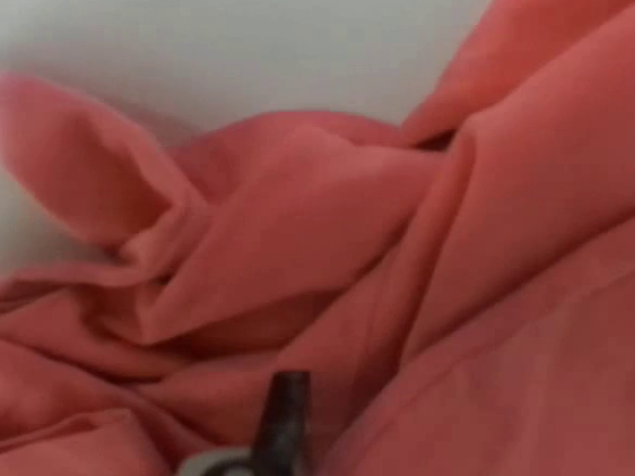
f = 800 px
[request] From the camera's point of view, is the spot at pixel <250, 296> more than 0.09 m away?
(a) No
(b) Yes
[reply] (b)
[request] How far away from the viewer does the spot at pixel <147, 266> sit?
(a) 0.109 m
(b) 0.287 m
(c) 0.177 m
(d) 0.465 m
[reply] (c)
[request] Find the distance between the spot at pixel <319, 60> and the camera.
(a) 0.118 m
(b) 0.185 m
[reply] (b)
